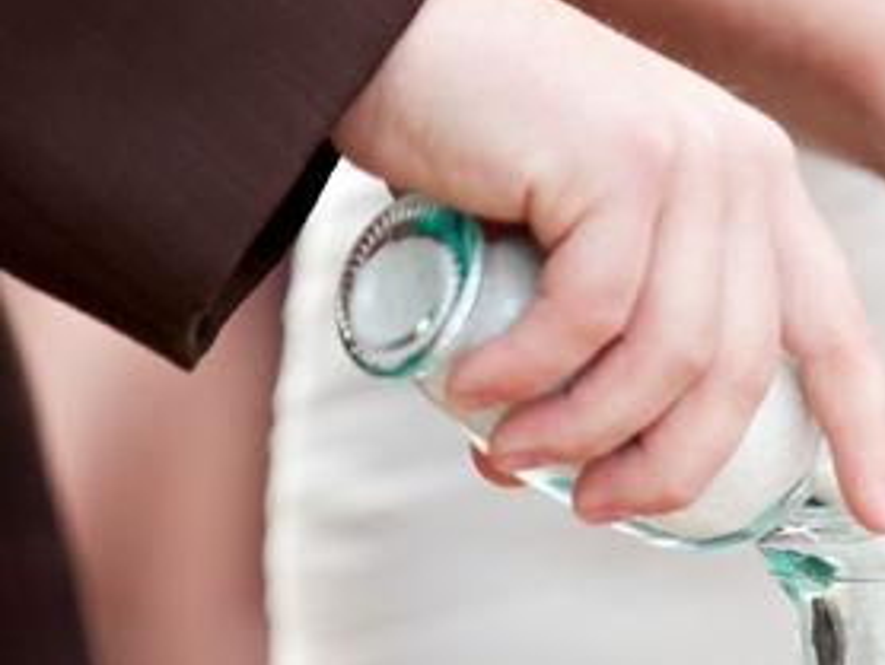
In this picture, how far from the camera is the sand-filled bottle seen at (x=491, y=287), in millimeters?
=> 1382
